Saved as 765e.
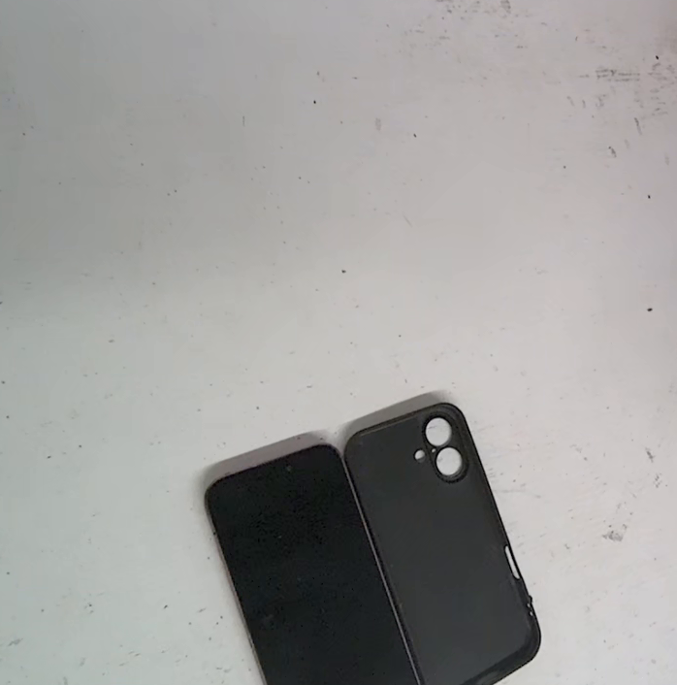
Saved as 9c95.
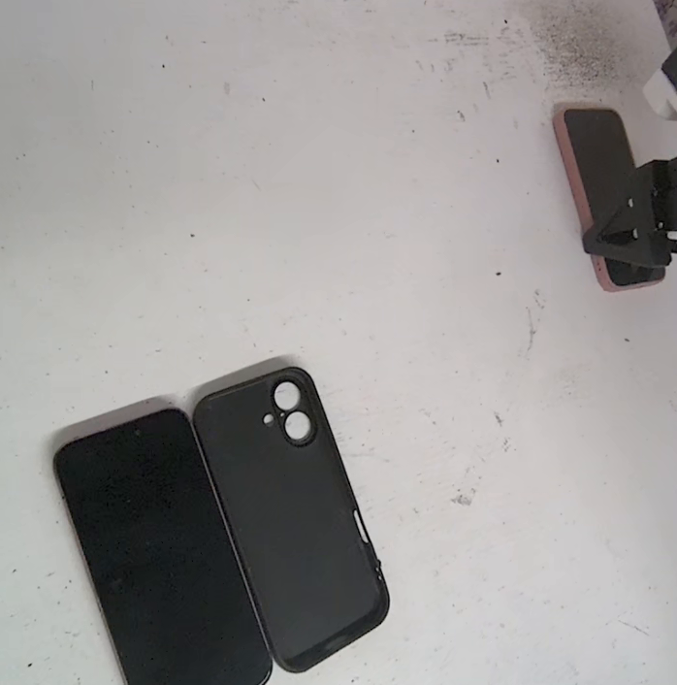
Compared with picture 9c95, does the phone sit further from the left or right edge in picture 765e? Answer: left
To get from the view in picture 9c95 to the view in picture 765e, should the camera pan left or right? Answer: left
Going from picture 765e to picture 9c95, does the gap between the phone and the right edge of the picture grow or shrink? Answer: grow
